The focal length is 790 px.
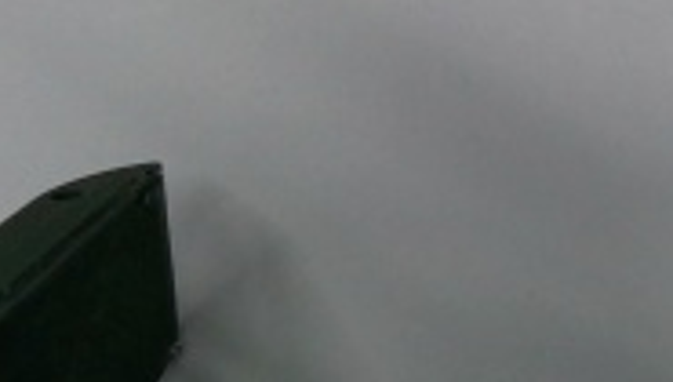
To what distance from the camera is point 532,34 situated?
0.444ft

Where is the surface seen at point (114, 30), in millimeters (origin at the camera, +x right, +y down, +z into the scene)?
(-39, -29, 150)

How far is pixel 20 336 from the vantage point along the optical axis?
2.84 inches

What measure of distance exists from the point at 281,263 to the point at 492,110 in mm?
43

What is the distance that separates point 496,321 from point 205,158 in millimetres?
56

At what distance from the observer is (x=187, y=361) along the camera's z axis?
0.426ft

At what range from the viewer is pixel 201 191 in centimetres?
13.8

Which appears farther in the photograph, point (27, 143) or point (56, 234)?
point (27, 143)

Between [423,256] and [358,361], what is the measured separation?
0.063 ft

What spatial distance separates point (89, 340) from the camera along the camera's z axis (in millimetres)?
83

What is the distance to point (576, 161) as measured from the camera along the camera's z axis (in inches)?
5.03

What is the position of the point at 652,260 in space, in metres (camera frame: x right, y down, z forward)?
(0.051, 0.011, 0.121)

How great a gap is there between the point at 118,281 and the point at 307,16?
2.82 inches

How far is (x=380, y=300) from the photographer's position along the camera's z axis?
12.8 centimetres

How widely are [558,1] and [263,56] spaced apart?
0.176ft

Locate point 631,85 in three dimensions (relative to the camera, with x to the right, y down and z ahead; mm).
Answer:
(51, -18, 130)

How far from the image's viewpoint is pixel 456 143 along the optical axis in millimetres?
132

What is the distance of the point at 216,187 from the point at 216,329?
2.3 centimetres

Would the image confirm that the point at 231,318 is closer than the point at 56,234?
No

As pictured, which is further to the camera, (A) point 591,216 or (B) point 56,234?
(A) point 591,216

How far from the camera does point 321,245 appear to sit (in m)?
0.132
